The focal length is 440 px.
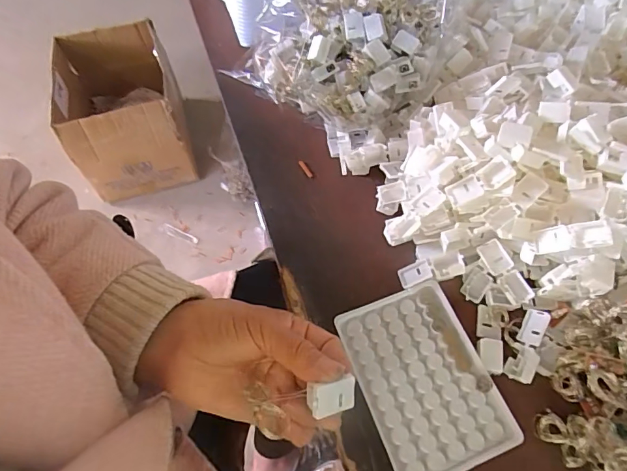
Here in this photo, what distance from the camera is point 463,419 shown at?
0.329 meters

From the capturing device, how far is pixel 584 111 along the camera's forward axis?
35.0 cm

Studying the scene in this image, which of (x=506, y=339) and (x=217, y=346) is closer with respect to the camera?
(x=217, y=346)

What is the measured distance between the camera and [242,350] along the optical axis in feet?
0.920

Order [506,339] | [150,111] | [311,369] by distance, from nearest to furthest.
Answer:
[311,369], [506,339], [150,111]

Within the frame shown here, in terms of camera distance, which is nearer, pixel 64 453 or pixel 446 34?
pixel 64 453

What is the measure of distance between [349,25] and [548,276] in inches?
11.90

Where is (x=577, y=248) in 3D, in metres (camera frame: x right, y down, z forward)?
(0.204, 0.010, 0.332)

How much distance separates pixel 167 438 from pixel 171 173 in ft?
3.514

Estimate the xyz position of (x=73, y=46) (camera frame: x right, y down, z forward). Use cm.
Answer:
(-68.2, -54.0, 125.8)

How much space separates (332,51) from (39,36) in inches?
69.12

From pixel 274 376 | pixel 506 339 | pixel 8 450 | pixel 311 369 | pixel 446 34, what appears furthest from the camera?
pixel 446 34

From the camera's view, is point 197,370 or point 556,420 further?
point 556,420

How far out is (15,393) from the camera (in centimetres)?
21.0

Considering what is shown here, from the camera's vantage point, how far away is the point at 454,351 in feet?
1.157

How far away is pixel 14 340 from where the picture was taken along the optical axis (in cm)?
22.2

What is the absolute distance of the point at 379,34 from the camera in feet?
1.372

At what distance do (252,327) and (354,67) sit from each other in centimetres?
25.8

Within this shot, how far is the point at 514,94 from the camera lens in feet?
1.259

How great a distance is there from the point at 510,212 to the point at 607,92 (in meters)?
0.148

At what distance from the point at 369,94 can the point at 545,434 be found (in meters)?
0.320

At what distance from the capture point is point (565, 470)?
312mm

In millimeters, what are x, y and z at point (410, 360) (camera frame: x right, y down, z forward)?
(76, 95, 349)
